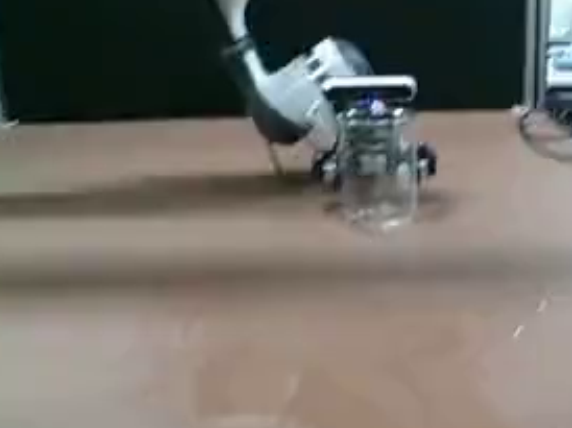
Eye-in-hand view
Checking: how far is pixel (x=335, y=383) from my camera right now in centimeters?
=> Roughly 56 centimeters.
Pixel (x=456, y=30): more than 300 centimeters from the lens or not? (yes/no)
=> No.
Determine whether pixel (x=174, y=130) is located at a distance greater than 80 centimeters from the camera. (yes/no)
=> Yes.
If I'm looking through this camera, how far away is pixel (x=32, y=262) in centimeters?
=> Roughly 88 centimeters.
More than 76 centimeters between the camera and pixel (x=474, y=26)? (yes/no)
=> Yes.
